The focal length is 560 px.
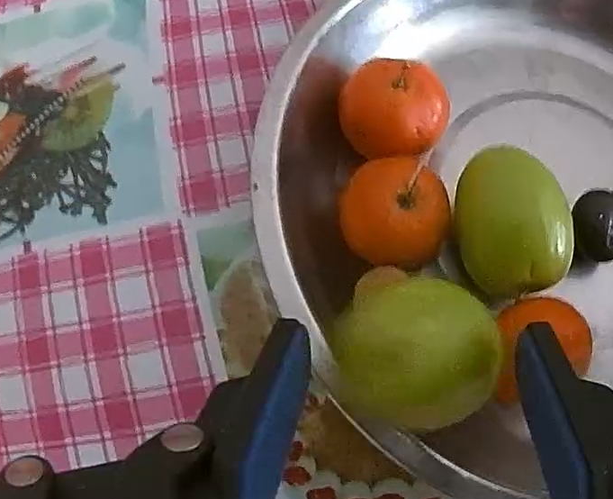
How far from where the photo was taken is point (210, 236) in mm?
195

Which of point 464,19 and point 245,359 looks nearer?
point 245,359

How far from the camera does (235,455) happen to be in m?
0.083

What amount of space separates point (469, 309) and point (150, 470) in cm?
8.5

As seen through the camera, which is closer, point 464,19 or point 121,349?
point 121,349

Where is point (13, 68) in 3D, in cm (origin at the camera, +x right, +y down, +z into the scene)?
(-13.7, -7.6, 21.8)

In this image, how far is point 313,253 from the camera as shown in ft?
0.573

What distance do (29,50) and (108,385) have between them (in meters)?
0.153

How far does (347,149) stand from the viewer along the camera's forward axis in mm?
201

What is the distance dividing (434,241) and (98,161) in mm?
130

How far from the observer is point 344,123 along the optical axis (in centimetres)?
19.1

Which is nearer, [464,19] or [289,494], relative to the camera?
[289,494]

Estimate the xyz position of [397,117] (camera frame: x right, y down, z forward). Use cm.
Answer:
(3.0, -4.4, 18.0)

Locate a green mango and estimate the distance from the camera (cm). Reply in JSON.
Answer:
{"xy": [516, 219], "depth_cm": 16.2}

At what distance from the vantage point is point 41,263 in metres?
0.189

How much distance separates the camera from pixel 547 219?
0.161 m

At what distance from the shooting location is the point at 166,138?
20.8 cm

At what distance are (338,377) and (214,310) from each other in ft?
0.196
